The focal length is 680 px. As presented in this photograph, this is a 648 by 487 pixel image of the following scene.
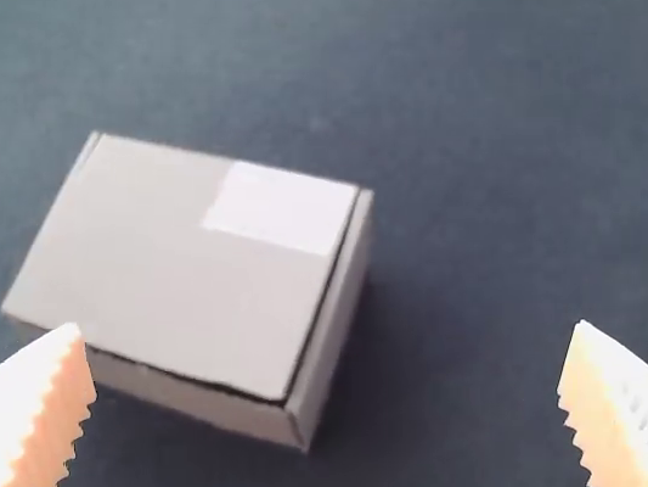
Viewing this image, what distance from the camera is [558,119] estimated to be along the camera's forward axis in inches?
19.36

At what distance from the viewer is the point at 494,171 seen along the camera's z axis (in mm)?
469

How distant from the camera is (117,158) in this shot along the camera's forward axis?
1.209ft

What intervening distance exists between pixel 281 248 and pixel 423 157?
0.180 metres

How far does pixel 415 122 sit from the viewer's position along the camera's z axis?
49.3 centimetres

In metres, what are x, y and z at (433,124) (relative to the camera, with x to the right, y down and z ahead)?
(0.082, -0.089, 0.491)

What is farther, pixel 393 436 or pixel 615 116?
pixel 615 116

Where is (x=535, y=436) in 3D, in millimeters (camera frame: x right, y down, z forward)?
(128, 117, 373)

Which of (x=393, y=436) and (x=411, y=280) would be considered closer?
(x=393, y=436)

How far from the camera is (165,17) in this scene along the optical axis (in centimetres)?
56.6

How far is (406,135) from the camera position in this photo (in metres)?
0.487

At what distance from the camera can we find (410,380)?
39.6cm

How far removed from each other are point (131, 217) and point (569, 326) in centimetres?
27.8

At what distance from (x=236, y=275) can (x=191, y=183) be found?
0.207 ft

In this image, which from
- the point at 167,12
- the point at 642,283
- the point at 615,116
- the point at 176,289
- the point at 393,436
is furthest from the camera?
the point at 167,12

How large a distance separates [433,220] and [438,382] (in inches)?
4.50

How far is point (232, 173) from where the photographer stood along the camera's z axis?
0.361 metres

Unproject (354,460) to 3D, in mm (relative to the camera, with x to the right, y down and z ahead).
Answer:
(18, 127, 373)

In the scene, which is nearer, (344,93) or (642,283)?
(642,283)

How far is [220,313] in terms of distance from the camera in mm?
321

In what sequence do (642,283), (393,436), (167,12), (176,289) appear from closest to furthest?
(176,289) → (393,436) → (642,283) → (167,12)

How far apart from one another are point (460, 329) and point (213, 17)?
0.348 m

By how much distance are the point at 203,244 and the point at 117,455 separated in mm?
151
